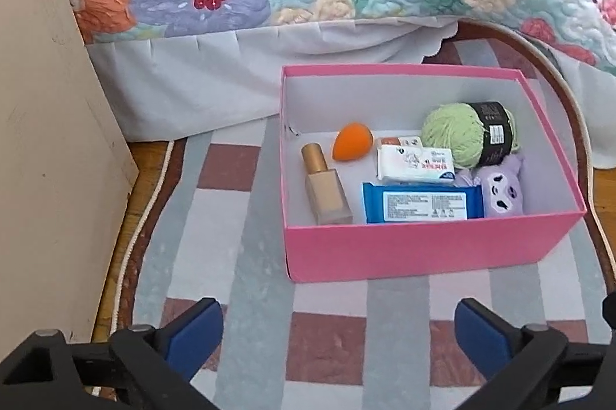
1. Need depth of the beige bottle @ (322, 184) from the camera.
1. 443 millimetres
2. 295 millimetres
1
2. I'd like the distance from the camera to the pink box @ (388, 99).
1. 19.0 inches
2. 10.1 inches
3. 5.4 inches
1
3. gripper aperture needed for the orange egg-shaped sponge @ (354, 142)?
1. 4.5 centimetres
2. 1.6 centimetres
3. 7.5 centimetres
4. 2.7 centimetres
1
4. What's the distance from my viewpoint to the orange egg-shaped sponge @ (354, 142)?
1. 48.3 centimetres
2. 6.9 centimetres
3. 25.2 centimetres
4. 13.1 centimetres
1
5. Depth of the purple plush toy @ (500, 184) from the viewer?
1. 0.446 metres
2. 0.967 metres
1
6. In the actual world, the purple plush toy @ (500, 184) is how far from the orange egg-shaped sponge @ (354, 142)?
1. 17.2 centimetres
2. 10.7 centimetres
1
